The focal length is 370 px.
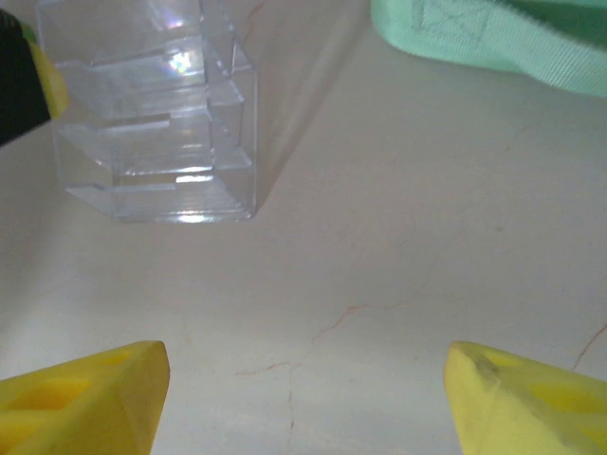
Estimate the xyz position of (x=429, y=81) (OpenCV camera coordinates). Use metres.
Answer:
(0.069, -0.079, 0.199)

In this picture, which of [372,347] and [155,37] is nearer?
[372,347]

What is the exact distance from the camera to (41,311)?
270 millimetres

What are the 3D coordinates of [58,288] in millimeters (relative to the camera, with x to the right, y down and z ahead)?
(-176, 44, 267)

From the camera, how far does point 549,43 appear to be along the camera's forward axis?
136mm

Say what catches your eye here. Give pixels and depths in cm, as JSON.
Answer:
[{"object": "mint-green pouch", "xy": [474, 37], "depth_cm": 16.2}]

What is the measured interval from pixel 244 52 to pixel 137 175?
10.7 centimetres

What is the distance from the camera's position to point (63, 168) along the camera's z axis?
0.27 meters

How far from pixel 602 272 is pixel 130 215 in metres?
0.27

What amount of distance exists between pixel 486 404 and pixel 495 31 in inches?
5.66

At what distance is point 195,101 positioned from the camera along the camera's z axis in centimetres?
24.1

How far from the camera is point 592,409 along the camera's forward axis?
2.59 inches

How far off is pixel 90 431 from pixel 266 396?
0.17 m

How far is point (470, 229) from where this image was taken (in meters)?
0.19

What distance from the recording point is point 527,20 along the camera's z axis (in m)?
0.13

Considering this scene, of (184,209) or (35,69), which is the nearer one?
(35,69)

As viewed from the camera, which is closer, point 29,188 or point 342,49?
point 342,49

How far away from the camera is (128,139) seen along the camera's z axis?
255 mm
